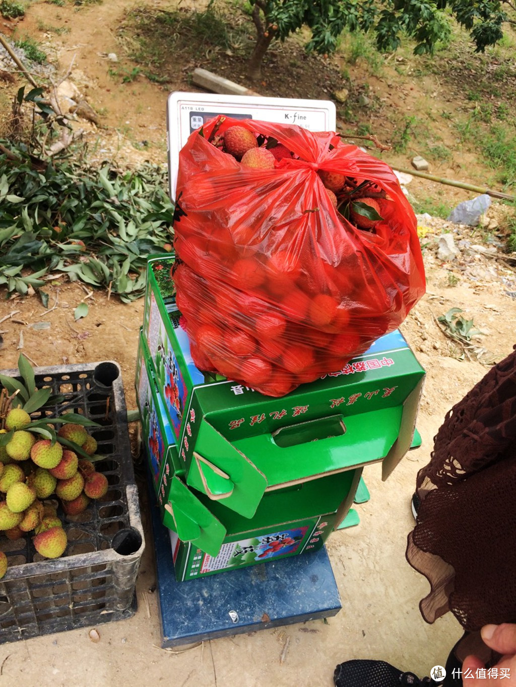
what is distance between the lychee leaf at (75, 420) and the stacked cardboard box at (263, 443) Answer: approximately 33.6 cm
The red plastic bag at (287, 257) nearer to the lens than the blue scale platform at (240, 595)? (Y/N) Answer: Y
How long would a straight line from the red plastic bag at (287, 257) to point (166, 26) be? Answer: approximately 303.2 cm
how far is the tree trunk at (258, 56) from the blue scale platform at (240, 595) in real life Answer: approximately 276.1 cm
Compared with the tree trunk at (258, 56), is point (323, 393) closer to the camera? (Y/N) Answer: Y
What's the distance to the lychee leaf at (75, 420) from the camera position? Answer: approximately 116.7 cm
